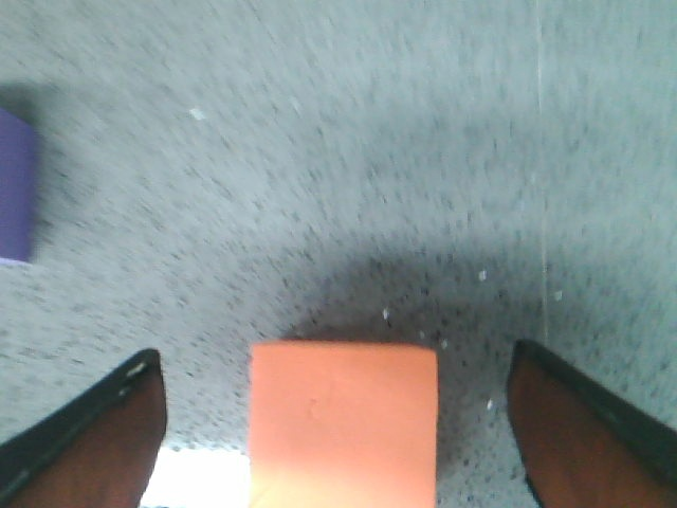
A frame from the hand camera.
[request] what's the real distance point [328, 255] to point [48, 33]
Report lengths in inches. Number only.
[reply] 6.6
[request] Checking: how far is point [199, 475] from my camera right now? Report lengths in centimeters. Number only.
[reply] 21.6
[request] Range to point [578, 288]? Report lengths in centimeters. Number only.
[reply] 22.5
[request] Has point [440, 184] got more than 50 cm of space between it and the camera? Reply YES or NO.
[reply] NO
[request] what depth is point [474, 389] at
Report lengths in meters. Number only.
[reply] 0.219
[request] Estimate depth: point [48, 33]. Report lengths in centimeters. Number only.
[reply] 24.4
